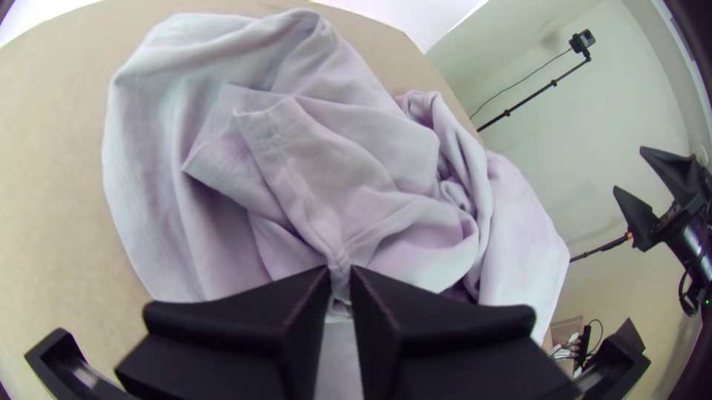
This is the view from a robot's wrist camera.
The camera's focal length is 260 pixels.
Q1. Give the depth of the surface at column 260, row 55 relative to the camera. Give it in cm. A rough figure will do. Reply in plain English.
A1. The distance from the camera to the surface at column 260, row 55 is 14 centimetres.

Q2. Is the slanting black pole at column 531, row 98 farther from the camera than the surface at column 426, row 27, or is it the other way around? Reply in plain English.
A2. Ranking the slanting black pole at column 531, row 98 and the surface at column 426, row 27 by depth, the farther comes out as the slanting black pole at column 531, row 98.

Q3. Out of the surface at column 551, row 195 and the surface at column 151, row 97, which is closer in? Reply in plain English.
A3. Of the surface at column 551, row 195 and the surface at column 151, row 97, the lower depth value goes to the surface at column 151, row 97.

